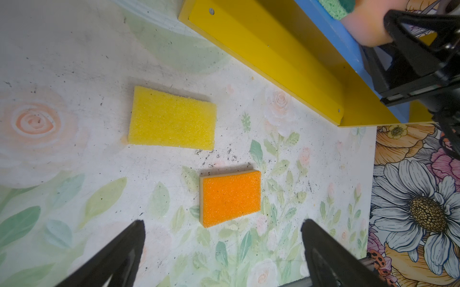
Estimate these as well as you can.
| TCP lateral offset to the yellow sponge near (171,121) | 0.069 m left |
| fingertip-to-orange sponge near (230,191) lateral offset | 0.013 m right |
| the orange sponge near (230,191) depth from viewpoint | 0.268 m |
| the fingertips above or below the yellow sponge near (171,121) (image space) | below |
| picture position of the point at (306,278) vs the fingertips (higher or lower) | lower |
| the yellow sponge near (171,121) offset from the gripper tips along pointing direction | 0.145 m |
